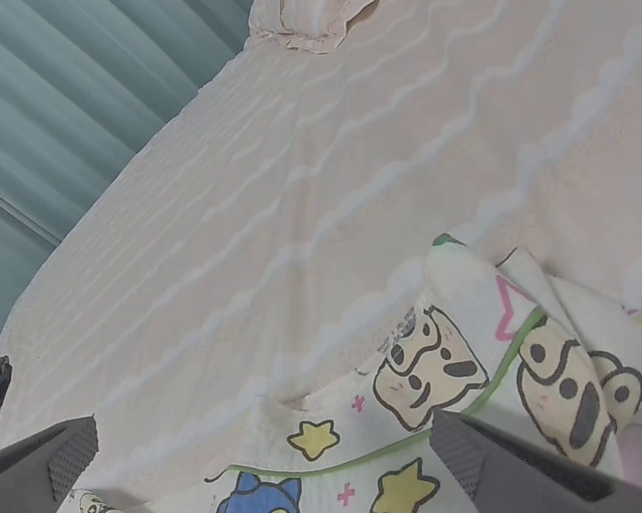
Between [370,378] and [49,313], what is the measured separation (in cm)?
81.9

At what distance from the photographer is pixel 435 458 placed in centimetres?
10.6

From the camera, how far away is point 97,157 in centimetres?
129.5

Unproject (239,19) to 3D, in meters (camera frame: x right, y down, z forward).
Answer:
(-0.295, -0.944, 1.218)

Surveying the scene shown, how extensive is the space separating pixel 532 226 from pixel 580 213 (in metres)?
0.022

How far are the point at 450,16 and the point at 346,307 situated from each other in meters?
0.306

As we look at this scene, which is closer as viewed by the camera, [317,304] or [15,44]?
[317,304]

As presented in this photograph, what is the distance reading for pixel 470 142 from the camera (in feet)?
0.677

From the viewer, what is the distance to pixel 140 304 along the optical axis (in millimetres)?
360

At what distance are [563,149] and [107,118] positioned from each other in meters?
1.545

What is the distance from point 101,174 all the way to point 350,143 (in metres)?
1.469

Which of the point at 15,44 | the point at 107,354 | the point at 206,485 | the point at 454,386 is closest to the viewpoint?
the point at 454,386

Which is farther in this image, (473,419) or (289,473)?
(289,473)

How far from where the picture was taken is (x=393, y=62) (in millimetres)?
321

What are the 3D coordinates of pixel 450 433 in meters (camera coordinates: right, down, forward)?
(0.035, 0.046, 0.088)

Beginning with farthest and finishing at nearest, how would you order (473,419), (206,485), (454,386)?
(206,485), (454,386), (473,419)

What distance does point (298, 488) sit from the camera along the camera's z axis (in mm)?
126

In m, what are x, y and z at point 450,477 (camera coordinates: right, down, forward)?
(0.043, 0.069, 0.100)

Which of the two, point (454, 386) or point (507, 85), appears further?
point (507, 85)

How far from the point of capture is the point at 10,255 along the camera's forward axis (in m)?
1.347

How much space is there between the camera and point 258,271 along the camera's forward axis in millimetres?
258

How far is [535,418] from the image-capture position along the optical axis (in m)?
0.095

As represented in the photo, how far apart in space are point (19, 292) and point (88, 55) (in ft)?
4.212
